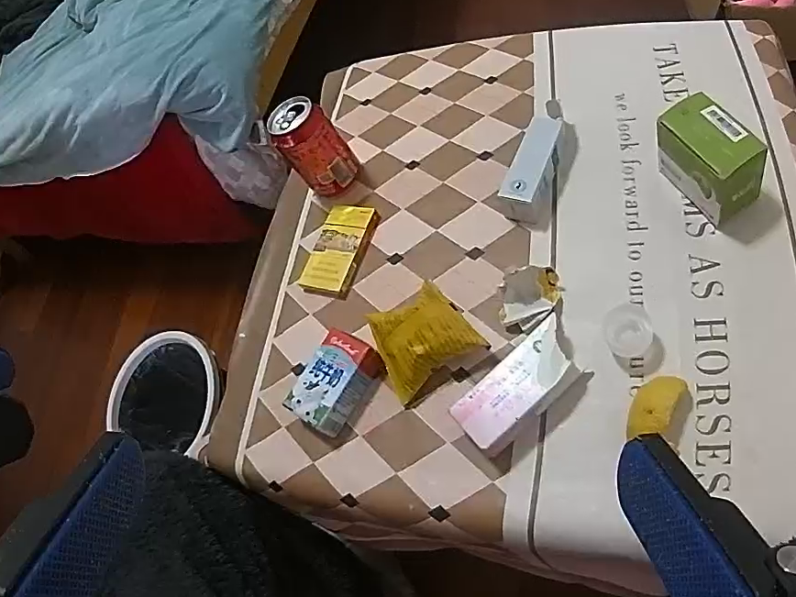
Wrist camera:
> If this photo were printed across a two-page spread, which page would the white-rimmed bin @ (163,387) be on, left or right?
A: right
B: left
B
> Splitting the image down the middle and listing items per half, on which half's list, left or right, does the pale blue box @ (535,171) appear?
A: right
B: left
A
